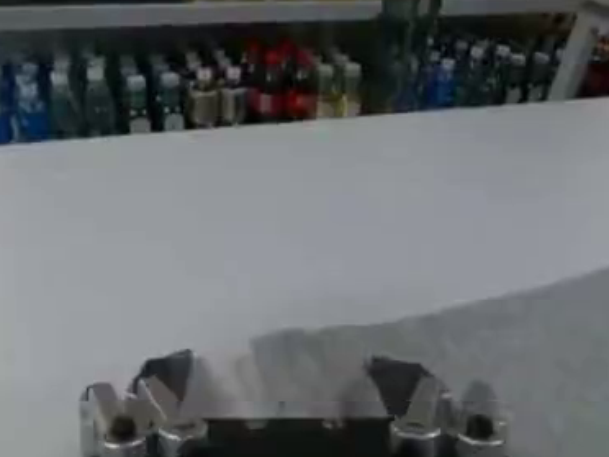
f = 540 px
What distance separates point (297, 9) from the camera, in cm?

113.2cm

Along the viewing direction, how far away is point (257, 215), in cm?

33.0cm

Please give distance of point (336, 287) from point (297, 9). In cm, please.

97.9cm

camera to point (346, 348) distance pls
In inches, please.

9.7in

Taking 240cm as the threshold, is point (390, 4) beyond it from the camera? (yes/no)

no

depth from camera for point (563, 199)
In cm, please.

38.3cm

